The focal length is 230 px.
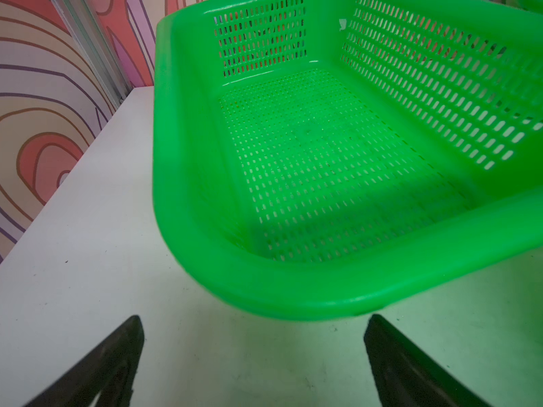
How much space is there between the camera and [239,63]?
33.2 centimetres

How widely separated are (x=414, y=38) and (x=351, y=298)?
271mm

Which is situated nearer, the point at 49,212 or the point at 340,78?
the point at 49,212

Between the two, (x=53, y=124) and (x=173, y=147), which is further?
(x=53, y=124)

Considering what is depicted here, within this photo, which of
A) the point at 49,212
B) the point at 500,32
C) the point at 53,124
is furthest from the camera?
the point at 53,124

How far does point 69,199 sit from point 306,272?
0.285 m

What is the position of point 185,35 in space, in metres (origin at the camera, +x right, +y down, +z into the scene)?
(-0.107, -0.194, 0.270)

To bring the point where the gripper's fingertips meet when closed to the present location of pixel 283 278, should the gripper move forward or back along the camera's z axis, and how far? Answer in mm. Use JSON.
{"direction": "back", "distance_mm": 21}

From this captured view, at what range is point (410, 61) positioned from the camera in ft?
0.794

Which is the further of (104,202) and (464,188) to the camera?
(104,202)

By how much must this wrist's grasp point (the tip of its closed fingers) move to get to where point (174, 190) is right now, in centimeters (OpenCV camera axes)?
(-3.5, -5.5, 0.4)

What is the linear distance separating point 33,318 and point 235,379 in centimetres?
16.4

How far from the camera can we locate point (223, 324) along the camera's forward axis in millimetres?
150

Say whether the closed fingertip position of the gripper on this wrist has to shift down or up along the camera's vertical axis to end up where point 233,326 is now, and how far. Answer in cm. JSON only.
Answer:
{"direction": "down", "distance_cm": 2.6}

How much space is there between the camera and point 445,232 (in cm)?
8.0

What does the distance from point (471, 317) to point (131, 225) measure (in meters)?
0.264

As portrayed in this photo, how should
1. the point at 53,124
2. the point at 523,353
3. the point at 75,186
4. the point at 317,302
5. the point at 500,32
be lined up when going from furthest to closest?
the point at 53,124
the point at 75,186
the point at 500,32
the point at 523,353
the point at 317,302

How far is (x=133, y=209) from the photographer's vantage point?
0.712 feet

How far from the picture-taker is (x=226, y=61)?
324mm

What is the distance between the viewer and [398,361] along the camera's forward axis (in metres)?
0.075

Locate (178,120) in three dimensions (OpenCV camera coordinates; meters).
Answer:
(-0.058, -0.048, 0.136)

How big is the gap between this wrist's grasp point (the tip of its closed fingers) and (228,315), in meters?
0.066

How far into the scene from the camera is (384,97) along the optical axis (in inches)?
10.86

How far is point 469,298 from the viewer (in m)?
0.156

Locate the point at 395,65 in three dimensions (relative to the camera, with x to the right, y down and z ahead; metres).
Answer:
(0.135, -0.142, 0.259)

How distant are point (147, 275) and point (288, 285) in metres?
0.150

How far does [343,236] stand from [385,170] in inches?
3.26
